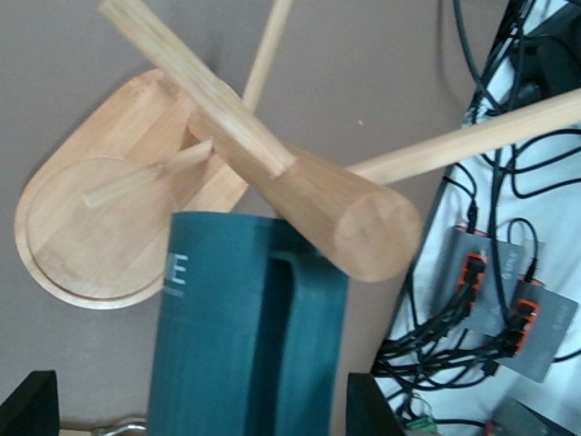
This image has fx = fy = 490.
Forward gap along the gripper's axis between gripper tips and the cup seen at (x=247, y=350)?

0.009 m

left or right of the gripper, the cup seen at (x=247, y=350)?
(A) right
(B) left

A

